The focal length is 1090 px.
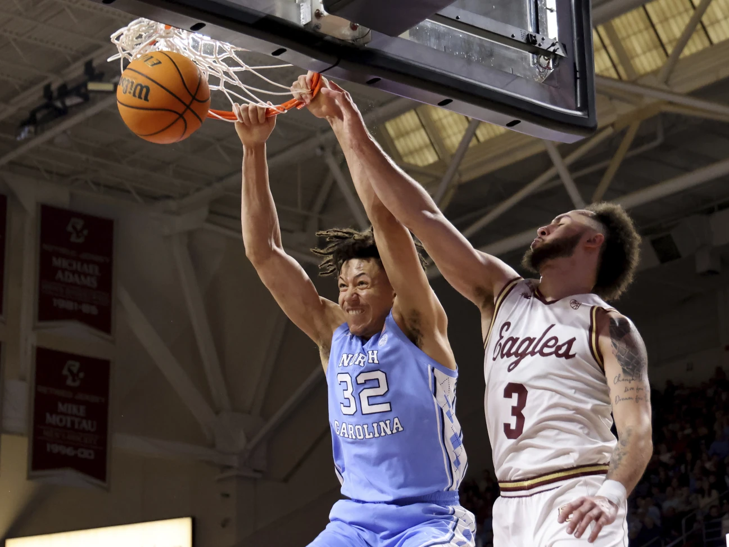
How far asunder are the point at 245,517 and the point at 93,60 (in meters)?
7.88

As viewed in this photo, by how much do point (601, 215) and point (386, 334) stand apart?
986mm

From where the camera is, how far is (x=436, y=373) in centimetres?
437

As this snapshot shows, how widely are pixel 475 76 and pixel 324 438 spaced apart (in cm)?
1550

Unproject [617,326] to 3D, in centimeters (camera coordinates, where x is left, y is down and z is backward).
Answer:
(-91, 19, -390)

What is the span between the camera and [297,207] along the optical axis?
18.6m

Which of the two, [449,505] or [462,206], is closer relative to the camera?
[449,505]

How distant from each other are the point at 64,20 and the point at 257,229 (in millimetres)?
10079

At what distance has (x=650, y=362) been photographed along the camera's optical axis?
2127 cm

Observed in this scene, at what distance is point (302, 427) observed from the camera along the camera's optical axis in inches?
740

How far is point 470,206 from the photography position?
18814mm

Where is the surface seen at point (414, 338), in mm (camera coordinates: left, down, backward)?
(-203, 265, -4416)

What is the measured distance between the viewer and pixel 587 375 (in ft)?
12.8

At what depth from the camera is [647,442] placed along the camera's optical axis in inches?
144

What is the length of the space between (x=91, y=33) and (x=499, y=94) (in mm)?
11286

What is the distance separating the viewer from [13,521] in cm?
1642

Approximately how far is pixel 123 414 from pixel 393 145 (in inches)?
240

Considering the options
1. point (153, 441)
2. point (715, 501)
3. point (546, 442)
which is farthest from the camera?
point (153, 441)

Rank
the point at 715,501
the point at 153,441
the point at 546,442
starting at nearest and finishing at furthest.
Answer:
the point at 546,442, the point at 715,501, the point at 153,441

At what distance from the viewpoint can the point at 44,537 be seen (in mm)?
16030

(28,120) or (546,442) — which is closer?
(546,442)

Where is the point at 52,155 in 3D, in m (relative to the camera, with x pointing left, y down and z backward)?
(4.99, -1.89, -17.42)

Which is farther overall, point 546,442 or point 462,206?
point 462,206
